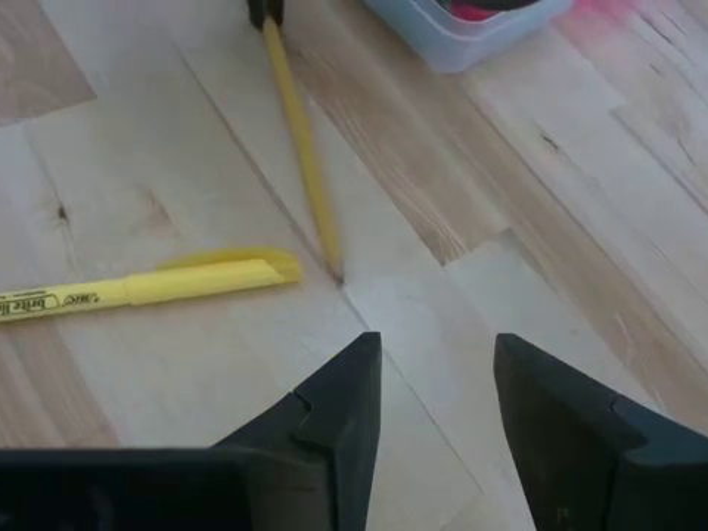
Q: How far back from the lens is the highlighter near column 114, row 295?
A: about 182 millimeters
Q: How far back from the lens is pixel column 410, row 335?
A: about 195 millimeters
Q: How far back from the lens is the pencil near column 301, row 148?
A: about 227 millimeters
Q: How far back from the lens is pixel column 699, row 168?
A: about 266 millimeters
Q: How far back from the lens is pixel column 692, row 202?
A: about 253 millimeters
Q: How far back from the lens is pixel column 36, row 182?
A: about 200 millimeters
